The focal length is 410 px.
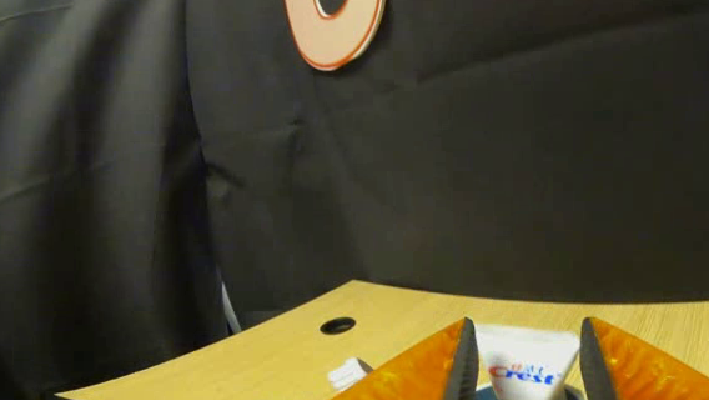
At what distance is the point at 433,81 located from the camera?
0.397 meters

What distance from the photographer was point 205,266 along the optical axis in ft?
2.858

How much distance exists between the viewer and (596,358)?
0.335 ft

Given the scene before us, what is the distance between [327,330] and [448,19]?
46.5 centimetres

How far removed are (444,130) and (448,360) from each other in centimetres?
33.1

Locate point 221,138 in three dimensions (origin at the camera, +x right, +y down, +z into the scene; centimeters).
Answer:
(-27.8, -12.6, 77.7)

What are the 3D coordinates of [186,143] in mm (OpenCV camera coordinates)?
(-369, -115, 794)

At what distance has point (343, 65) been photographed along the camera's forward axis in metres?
0.510

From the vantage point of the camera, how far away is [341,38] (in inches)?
19.32

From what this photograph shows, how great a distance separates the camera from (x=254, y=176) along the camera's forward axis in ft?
2.489

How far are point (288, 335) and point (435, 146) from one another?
0.370 metres

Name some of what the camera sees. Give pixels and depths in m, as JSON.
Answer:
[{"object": "white plastic tube", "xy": [528, 399], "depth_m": 0.127}]

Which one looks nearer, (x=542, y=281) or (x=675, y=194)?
(x=675, y=194)

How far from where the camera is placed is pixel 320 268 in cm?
75.0

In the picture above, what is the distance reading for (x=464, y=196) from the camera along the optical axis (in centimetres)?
43.1

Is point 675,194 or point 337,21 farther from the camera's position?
point 337,21

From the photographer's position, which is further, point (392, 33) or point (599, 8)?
point (392, 33)

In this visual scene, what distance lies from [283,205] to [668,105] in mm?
640
